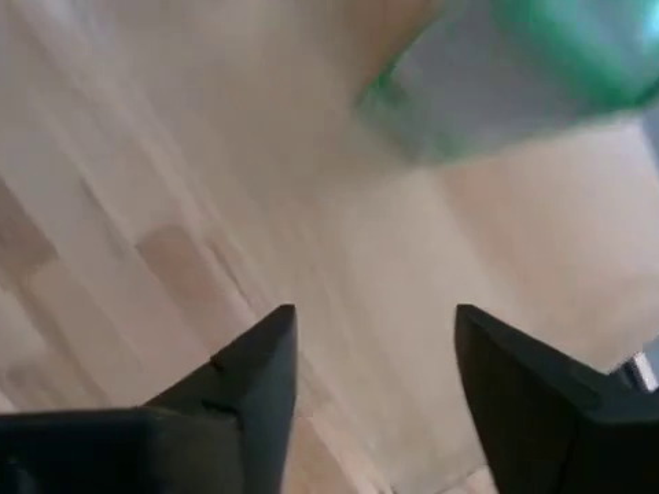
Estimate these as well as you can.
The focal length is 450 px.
Question: Order point x=380, y=346 and point x=55, y=373 by distance to the camera: which is closest?
Answer: point x=380, y=346

Question: What's the depth to point x=335, y=55, in mm?
Answer: 182 mm

Question: Could you estimate how far point x=6, y=258 is from the camera, in mm?
Answer: 309 mm

Question: How far into the scene is point x=214, y=67, counting from the camera, in mm?
Answer: 175 mm

Question: What is the true 3D distance from point x=170, y=346 to point x=6, y=258, in mm?
Answer: 125 mm

Question: how far away is point x=297, y=99 from the camera in this shot
(Unit: mm)
Answer: 182 mm

Question: Between point x=380, y=346 and point x=55, y=373, what's the distance, in mm?
Answer: 255 mm

Question: Quick one: depth of point x=170, y=346, in mm?
Answer: 334 mm

